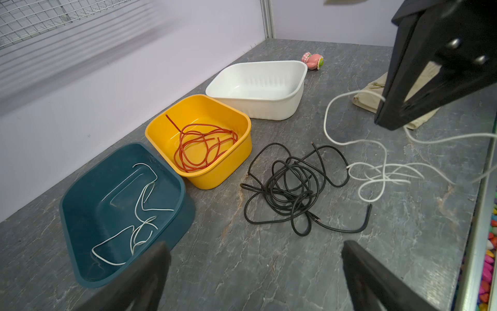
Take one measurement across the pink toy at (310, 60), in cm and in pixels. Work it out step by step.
True size ~ 6.4 cm
Edge pixels: (301, 59), (322, 63)
Size in pixels = sqrt((322 - 301)**2 + (63 - 59)**2) = 21 px
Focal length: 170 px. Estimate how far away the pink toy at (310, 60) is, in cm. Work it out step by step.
Depth = focal length * true size / size in pixels = 170 * 6.4 / 21 = 51.8 cm
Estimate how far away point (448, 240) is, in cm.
21.1
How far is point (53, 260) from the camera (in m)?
0.318
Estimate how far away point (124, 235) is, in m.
0.310
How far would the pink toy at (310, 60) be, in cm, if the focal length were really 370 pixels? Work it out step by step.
Depth = focal length * true size / size in pixels = 370 * 6.4 / 21 = 112.8 cm
